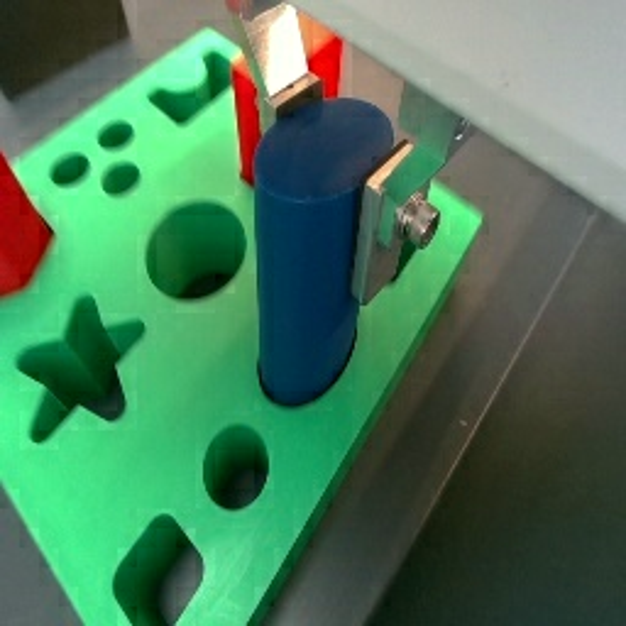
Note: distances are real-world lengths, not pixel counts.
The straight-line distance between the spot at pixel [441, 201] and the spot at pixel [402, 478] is 12 centimetres.
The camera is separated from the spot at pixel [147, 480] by 16 centimetres.
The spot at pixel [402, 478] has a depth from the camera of 21 centimetres.
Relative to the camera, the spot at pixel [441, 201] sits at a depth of 23 centimetres.
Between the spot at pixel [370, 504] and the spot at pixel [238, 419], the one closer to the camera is the spot at pixel [238, 419].
